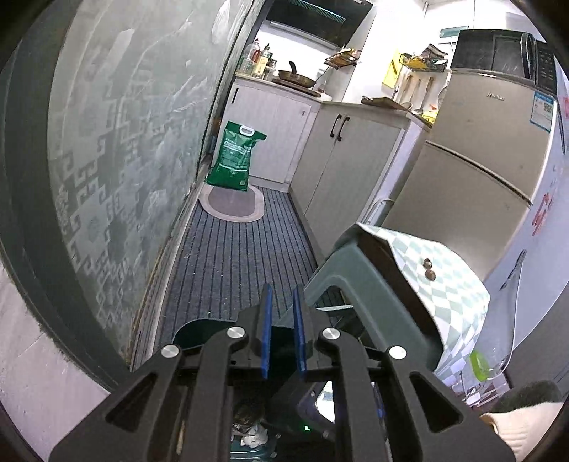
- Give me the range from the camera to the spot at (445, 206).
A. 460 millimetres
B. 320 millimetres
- A
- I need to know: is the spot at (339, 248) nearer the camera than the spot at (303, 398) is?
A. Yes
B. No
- B
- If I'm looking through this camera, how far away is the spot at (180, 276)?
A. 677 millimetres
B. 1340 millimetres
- A
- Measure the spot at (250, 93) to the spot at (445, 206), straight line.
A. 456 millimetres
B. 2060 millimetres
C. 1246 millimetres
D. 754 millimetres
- C
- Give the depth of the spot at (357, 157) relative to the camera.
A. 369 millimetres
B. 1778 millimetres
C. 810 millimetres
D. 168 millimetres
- C
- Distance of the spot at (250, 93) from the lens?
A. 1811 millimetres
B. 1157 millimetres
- B
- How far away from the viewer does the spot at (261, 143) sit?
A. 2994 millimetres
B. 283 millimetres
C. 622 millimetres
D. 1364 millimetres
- D
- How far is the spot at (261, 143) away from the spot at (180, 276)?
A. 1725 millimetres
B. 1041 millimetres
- B
